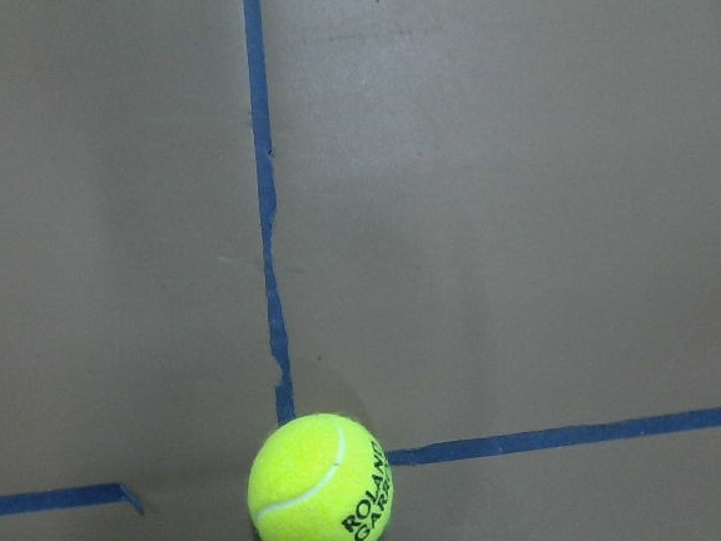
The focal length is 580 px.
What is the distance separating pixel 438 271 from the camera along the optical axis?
0.327 meters

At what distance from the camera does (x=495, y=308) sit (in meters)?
0.325

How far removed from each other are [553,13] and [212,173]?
22.6 cm

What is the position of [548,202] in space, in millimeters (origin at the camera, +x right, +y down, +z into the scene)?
(108, -39, 333)

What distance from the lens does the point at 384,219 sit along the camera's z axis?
33.0cm

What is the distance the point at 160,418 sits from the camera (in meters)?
0.315

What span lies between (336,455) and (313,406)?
0.199 feet

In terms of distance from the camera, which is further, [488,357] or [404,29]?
[404,29]

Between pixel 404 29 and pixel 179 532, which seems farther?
pixel 404 29

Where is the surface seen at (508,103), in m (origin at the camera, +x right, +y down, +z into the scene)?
(0.087, -0.099, 0.340)

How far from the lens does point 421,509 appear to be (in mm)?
312

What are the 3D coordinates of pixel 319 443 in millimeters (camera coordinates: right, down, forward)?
(-18, 78, 262)

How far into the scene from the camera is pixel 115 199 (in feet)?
1.081

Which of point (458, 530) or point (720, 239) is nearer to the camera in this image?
point (458, 530)

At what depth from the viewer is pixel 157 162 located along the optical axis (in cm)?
33.3

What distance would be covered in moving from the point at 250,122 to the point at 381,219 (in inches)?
3.76

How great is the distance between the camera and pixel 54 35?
1.120ft

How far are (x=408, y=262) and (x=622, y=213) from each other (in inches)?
4.99

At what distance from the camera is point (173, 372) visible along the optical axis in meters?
0.319

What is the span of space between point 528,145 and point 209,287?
0.201 meters

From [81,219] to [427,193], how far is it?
0.648ft
